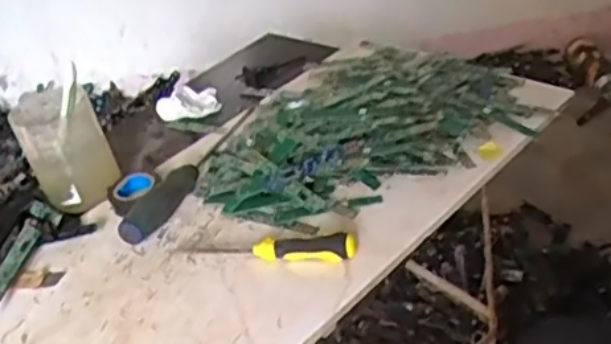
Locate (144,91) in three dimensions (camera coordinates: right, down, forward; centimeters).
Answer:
(-33.3, -16.6, 156.6)

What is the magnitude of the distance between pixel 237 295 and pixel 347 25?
978 mm

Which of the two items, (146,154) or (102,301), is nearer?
(102,301)

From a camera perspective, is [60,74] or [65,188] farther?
[60,74]

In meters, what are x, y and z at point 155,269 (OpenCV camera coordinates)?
(-0.124, 0.081, 0.623)

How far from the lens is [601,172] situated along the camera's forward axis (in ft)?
3.843

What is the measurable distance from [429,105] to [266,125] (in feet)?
0.523

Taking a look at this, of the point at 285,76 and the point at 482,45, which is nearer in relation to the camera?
the point at 285,76

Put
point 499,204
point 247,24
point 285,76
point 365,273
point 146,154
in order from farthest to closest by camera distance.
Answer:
point 247,24, point 499,204, point 285,76, point 146,154, point 365,273

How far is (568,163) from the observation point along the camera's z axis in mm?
1197

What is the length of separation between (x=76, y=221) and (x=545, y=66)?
92.4 centimetres

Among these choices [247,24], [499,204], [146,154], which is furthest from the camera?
[247,24]

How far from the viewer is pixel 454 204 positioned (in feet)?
2.026

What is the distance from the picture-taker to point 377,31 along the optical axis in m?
1.441

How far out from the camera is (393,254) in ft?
1.911

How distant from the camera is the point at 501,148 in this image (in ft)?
2.193

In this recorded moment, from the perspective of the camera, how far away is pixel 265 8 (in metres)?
1.498

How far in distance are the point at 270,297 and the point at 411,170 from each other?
0.582 feet

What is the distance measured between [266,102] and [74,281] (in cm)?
29.0

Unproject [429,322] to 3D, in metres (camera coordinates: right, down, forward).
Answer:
(0.173, 0.210, 1.023)

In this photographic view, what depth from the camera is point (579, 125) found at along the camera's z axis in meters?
1.227

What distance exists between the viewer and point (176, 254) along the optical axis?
0.629m

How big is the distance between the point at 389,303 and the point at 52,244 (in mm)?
561
